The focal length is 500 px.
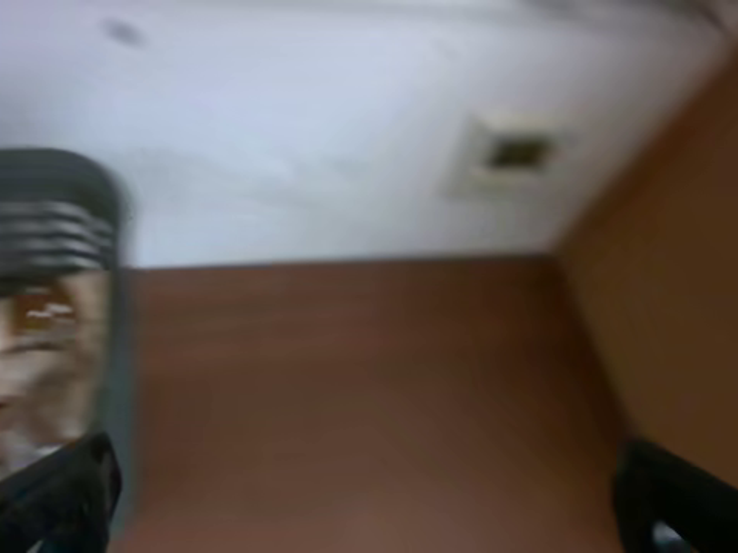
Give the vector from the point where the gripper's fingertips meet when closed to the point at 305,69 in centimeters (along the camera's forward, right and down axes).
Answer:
(36.1, -5.8, -22.4)

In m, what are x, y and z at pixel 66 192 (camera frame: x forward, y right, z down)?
(0.399, -0.244, -0.068)

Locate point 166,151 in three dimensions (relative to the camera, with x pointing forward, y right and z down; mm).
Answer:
(503, -205, -127)

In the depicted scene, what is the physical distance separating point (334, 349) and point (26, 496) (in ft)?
1.895

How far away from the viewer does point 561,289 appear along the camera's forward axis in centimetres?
77.1

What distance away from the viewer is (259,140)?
0.514 metres

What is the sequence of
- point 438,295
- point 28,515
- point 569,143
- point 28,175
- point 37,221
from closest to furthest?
1. point 28,515
2. point 28,175
3. point 37,221
4. point 569,143
5. point 438,295

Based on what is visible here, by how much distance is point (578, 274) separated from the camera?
753mm

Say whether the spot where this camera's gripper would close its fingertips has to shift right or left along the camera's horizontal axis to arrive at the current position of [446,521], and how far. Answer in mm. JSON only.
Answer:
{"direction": "right", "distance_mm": 88}

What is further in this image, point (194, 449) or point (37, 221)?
point (194, 449)

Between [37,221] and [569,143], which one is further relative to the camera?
[569,143]

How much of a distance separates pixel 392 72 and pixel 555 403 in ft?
1.529

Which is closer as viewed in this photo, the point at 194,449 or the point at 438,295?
the point at 194,449

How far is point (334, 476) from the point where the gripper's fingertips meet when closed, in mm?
503

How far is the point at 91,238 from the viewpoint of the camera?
0.439 m

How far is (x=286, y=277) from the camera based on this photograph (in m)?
0.689

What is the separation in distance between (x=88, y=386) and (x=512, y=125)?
1.661 ft

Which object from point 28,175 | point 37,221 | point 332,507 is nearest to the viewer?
point 28,175

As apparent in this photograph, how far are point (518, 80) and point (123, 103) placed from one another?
38.4cm

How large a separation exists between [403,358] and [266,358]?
17.6 cm

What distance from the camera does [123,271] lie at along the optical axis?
13.88 inches

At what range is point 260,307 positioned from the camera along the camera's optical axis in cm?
65.6

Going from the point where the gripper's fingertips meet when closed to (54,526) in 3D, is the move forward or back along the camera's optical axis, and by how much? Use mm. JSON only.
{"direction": "back", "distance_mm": 18}

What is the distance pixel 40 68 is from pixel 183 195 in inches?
7.27

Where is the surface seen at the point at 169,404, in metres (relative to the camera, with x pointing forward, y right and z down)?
(0.567, -0.227, 0.147)

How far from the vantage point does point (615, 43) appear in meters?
0.496

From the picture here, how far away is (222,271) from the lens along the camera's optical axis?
67.6 centimetres
